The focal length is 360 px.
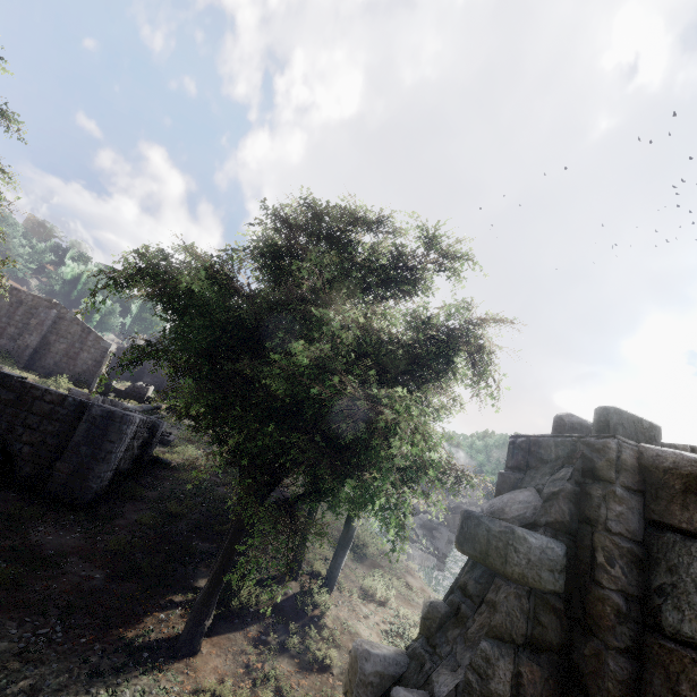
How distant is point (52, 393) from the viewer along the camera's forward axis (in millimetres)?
12452

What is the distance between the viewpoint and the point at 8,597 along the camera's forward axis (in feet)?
24.0

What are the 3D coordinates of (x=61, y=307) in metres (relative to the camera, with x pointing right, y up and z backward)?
(-24.51, 3.53, -30.86)

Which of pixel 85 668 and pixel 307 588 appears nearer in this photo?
pixel 85 668

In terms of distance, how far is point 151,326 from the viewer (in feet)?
236

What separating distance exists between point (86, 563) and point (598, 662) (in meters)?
11.0

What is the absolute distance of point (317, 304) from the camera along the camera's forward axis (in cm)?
583

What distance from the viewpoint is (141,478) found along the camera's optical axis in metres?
15.4

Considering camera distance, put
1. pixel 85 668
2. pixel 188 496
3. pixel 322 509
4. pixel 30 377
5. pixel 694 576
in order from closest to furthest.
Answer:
pixel 694 576 < pixel 85 668 < pixel 188 496 < pixel 322 509 < pixel 30 377

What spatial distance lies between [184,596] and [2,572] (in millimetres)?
3774

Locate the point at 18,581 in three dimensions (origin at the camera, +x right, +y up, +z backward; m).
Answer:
(-7.02, -4.96, -7.72)

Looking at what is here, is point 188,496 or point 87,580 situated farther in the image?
point 188,496

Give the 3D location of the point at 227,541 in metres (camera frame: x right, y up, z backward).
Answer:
(-2.53, -4.01, -7.57)

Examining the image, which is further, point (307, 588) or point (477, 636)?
point (307, 588)

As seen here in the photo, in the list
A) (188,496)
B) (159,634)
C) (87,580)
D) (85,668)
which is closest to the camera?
(85,668)

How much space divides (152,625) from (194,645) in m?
1.17

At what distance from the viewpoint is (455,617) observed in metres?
2.96

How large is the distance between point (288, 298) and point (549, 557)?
453 cm

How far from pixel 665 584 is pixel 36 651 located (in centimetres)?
936

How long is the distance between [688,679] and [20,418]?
16318 mm

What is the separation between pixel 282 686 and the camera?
7.35m

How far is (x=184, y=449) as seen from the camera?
2049cm

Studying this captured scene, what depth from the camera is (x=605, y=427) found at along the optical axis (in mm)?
3342
